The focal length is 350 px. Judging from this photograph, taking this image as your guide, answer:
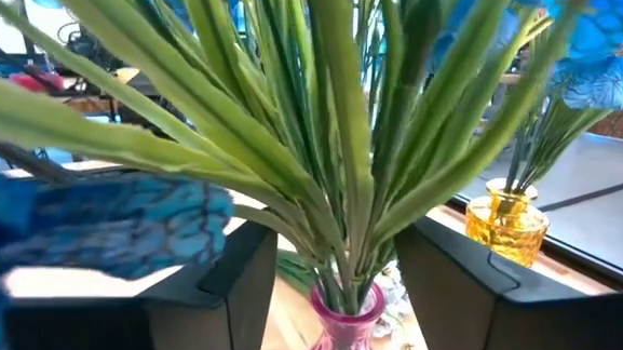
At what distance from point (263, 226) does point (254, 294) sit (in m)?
0.019

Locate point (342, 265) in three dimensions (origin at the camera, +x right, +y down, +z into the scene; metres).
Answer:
(0.010, 0.029, 0.115)

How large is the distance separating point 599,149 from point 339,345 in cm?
484.1

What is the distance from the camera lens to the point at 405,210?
9.3 cm

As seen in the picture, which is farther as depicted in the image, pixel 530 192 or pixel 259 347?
pixel 530 192

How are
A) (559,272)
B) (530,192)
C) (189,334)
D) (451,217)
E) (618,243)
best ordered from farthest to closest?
(618,243) → (451,217) → (559,272) → (530,192) → (189,334)

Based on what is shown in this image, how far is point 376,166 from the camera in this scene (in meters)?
0.091

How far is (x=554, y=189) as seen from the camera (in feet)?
8.984

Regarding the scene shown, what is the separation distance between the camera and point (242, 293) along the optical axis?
0.067 m

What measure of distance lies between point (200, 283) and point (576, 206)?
10.104 feet

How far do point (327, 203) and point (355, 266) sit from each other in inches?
1.18

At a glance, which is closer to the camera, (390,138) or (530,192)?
(390,138)

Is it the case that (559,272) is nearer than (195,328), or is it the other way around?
(195,328)

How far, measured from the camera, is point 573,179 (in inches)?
115.96

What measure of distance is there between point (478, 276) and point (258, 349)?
0.052 metres

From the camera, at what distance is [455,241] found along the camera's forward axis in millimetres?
81

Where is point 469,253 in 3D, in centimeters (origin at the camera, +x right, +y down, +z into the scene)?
(3.3, 1.7, 7.4)

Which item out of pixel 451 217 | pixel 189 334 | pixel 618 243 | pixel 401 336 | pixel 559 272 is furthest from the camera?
pixel 618 243

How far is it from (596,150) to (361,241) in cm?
480.6

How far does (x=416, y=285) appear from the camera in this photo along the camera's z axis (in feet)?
0.298

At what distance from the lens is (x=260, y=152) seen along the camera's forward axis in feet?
0.271

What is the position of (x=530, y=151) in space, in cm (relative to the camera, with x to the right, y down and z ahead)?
(19.3, -2.1, 30.6)

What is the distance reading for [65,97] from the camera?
141.0 centimetres
